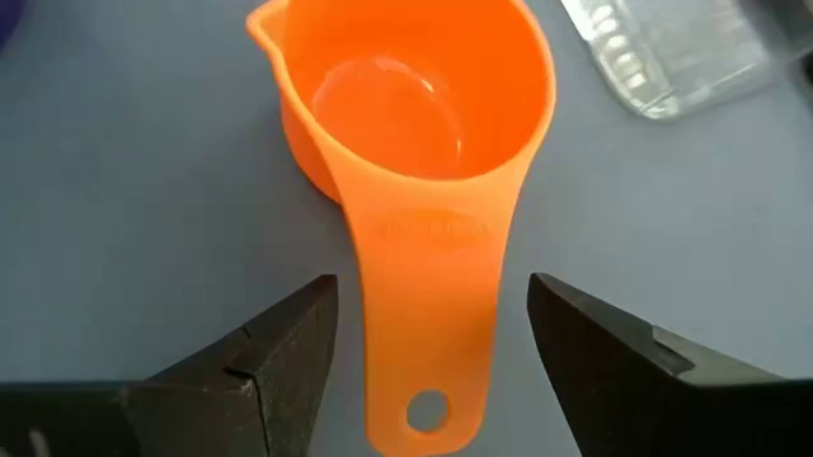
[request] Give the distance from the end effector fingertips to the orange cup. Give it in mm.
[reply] Approximately 77 mm.
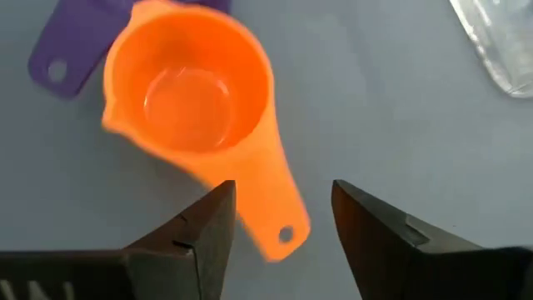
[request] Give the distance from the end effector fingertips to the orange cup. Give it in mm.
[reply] Approximately 126 mm.
